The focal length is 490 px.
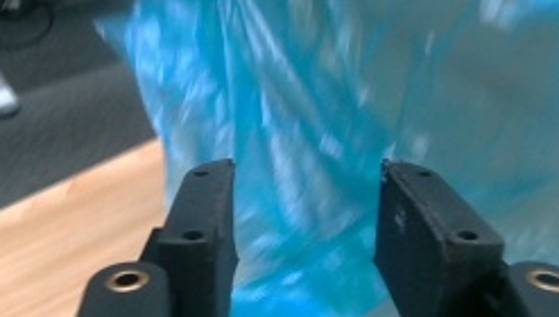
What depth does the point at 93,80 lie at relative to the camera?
5.058 feet

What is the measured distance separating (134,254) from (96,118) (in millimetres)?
1133

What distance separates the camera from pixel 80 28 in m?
1.76

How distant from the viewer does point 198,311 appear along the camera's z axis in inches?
2.95

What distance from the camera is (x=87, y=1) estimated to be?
189.2 centimetres

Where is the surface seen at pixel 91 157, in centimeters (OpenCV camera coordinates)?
(-50.6, -0.3, 129.9)

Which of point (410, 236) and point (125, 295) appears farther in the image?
point (410, 236)

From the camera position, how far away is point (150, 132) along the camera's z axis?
4.571ft

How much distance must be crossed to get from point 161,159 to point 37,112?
1.14 metres

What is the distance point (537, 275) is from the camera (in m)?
0.07

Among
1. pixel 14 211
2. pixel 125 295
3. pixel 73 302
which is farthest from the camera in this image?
pixel 14 211

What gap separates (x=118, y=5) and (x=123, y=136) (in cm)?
77.1

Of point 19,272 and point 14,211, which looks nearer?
point 19,272

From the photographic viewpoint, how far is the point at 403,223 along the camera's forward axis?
89mm

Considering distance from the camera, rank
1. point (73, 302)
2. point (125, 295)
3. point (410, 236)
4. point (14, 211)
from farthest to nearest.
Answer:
1. point (14, 211)
2. point (73, 302)
3. point (410, 236)
4. point (125, 295)

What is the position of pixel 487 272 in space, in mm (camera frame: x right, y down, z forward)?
(31, 17, 74)

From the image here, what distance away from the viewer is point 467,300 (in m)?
0.07

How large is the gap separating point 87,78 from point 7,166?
1.367 feet

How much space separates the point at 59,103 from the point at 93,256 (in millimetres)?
1215

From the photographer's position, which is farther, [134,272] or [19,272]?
[19,272]

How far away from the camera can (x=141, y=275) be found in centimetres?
6.9

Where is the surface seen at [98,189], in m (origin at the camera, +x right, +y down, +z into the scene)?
(-0.159, 0.027, 0.424)
